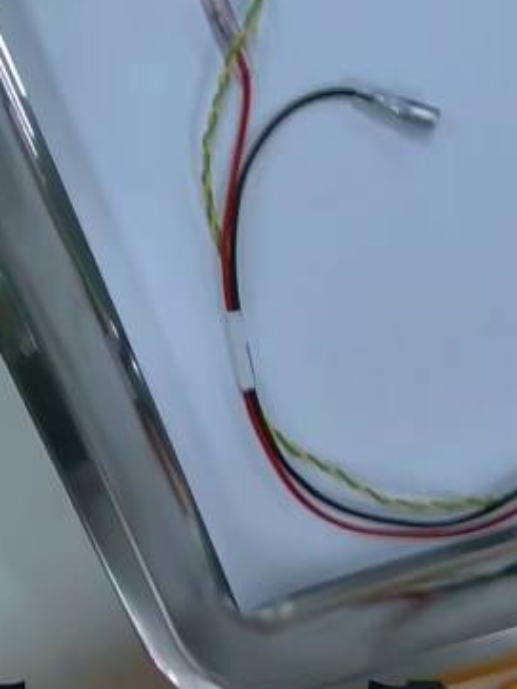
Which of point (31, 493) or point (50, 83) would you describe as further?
point (31, 493)

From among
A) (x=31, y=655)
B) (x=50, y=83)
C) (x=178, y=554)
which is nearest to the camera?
(x=50, y=83)

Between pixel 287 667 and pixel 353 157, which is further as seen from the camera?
pixel 287 667

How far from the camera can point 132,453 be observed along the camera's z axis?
20.9cm

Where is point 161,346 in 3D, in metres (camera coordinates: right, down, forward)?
(-0.028, 0.001, 0.214)

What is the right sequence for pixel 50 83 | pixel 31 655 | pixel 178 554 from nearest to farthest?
pixel 50 83 → pixel 178 554 → pixel 31 655

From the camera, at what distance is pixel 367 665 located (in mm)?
217

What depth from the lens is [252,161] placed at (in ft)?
0.656

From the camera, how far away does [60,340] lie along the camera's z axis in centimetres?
19.2

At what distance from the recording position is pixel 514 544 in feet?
0.739

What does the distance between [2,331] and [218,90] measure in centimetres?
8.3

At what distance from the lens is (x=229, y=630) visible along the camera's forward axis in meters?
0.228

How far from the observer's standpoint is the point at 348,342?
0.213 m

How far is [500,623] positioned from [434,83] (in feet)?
0.481

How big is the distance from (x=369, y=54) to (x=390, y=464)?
113 mm

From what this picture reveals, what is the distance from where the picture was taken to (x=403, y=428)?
0.221m

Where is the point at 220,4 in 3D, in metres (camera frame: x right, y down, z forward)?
(-0.010, -0.086, 0.189)

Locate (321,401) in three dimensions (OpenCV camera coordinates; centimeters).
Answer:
(1.8, 1.6, 21.8)

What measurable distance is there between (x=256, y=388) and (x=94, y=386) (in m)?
0.047

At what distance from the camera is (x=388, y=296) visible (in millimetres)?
210

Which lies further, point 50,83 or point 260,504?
point 260,504

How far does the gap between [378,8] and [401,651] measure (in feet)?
0.568

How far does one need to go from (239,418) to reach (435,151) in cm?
9.1
